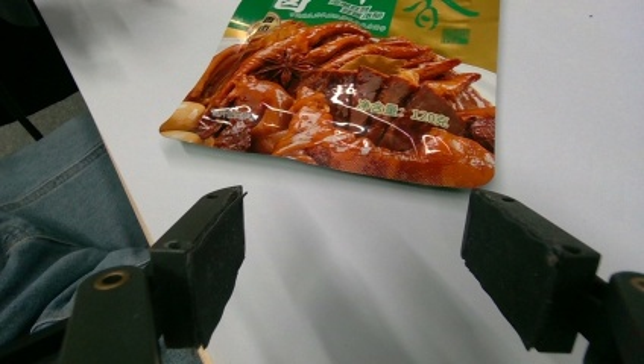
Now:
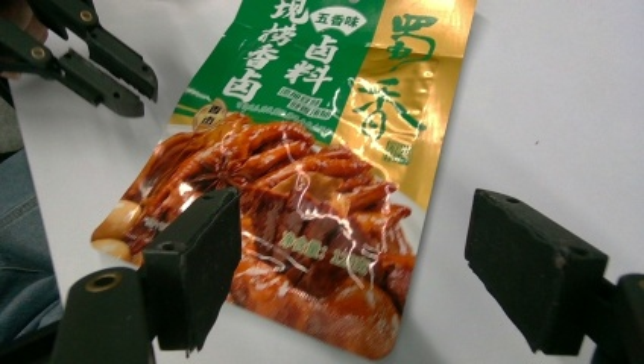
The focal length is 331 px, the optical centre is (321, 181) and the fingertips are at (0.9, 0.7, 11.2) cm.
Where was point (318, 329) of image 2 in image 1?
[409, 176]
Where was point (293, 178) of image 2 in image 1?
[359, 59]
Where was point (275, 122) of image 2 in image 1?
[331, 21]
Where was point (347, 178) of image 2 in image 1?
[409, 58]
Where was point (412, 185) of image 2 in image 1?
[477, 57]
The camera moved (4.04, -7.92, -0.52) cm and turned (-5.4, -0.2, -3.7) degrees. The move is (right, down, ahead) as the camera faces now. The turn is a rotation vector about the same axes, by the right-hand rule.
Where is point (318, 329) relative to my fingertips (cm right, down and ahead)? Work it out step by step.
Match in image 1: (409, 176)
Lens distortion: small
With the camera's turn undone = (409, 176) rotated by (5.4, 0.2, 3.7) degrees = (412, 150)
Shift in y = 150 - 329 = -179 px
Pixels from centre = 150 - 181 = -31 px
Depth = (focal length · move down - pixels from centre · move ahead) / shift = (331 · (-7.92) - (-31) · (-0.52)) / (-179) = (-2621.52 - 16.12) / (-179) = -2637.64 / (-179) = 14.7 cm
Right of the camera = (x - centre x) · depth / focal length = (318 - 321) · 14.7 / 331 = -0.1 cm
Down from the camera = (y - centre y) · depth / focal length = (329 - 181) · 14.7 / 331 = 6.6 cm
From the fingertips = (right, down, depth) - fingertips = (-0.1, 6.6, 14.7) - (0.9, 0.7, 11.2) = (-1.0, 5.9, 3.5) cm
Between the fingers? no
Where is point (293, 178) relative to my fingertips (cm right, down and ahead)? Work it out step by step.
Match in image 1: (359, 59)
Lens distortion: small
With the camera's turn undone = (359, 59) rotated by (5.4, 0.2, 3.7) degrees = (371, 25)
Shift in y = 25 - 178 = -153 px
Pixels from centre = 25 - 181 = -156 px
Depth = (focal length · move down - pixels from centre · move ahead) / shift = (331 · (-7.92) - (-156) · (-0.52)) / (-153) = (-2621.52 - 81.12) / (-153) = -2702.64 / (-153) = 17.7 cm
Right of the camera = (x - centre x) · depth / focal length = (293 - 321) · 17.7 / 331 = -1.5 cm
Down from the camera = (y - centre y) · depth / focal length = (178 - 181) · 17.7 / 331 = -0.2 cm
From the fingertips = (right, down, depth) - fingertips = (-1.5, -0.2, 17.7) - (0.9, 0.7, 11.2) = (-2.4, -0.9, 6.5) cm
Between the fingers? no
